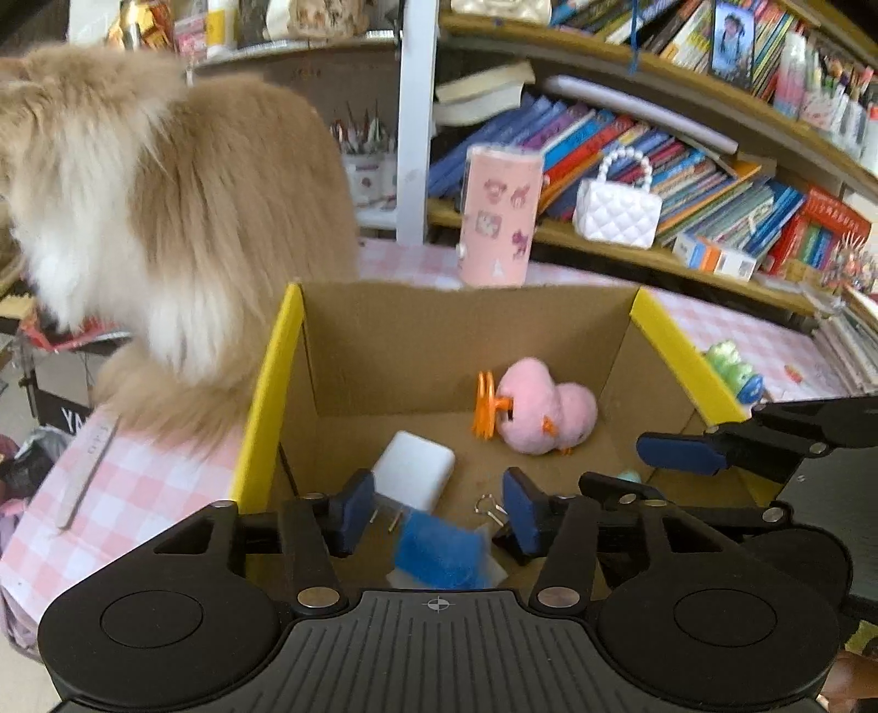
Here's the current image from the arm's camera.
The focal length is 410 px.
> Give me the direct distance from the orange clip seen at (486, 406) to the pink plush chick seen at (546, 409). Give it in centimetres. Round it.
4 cm
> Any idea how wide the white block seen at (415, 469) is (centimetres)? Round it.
5 cm
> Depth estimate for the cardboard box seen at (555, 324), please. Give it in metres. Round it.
0.28 m
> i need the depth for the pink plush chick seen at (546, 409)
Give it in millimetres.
270 mm
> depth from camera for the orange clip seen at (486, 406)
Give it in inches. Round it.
11 in
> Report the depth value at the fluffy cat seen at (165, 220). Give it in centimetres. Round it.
21 cm
